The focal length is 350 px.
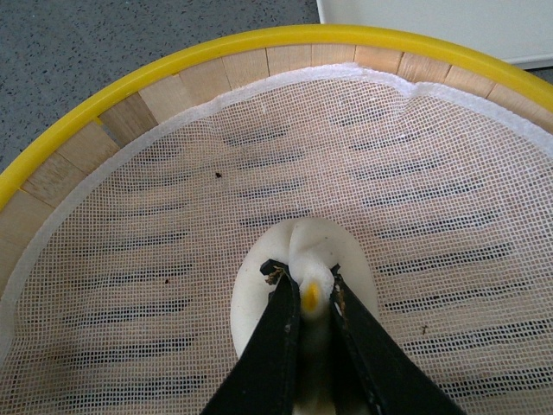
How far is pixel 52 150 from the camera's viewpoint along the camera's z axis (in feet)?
0.388

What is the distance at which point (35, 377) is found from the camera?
114mm

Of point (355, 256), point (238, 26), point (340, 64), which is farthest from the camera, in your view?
point (238, 26)

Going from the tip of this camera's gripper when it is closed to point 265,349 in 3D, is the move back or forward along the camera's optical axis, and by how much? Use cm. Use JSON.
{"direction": "back", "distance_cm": 3.5}

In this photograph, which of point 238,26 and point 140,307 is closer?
point 140,307

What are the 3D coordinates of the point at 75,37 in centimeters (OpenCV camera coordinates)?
(-14.1, -12.3, 24.0)

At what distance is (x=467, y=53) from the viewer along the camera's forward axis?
0.381ft

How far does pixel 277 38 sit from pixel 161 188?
7.6cm

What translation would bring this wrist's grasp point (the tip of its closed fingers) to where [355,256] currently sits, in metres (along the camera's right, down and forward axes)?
(0.016, -0.008, 0.008)

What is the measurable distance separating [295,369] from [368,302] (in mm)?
48

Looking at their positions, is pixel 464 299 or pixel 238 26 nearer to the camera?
pixel 464 299

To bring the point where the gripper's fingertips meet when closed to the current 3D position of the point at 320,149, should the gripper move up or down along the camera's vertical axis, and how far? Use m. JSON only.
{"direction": "up", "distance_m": 0.048}

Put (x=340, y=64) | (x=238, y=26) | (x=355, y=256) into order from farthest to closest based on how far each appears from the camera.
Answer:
(x=238, y=26), (x=340, y=64), (x=355, y=256)

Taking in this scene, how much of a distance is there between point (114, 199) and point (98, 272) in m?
0.030

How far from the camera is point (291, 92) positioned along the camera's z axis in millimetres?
145

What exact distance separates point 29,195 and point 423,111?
147 mm

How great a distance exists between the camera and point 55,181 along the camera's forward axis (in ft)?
0.409

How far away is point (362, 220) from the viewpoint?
0.133 metres

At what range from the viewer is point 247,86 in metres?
0.144

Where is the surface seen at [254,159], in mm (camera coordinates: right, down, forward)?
(-9, -23, 148)

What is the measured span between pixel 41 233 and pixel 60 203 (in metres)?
0.013

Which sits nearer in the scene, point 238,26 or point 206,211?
point 206,211

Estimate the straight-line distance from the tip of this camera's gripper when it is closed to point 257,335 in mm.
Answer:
34

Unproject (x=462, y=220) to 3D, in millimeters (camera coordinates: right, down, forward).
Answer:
(69, 3, 127)

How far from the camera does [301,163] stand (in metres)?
0.146

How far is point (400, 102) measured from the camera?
135 mm
